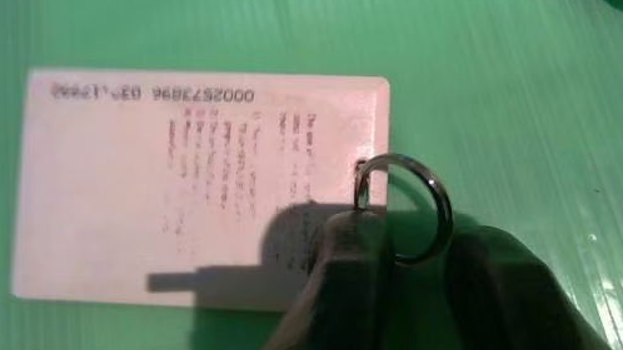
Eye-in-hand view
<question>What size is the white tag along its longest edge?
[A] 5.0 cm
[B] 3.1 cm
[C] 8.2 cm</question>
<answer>C</answer>
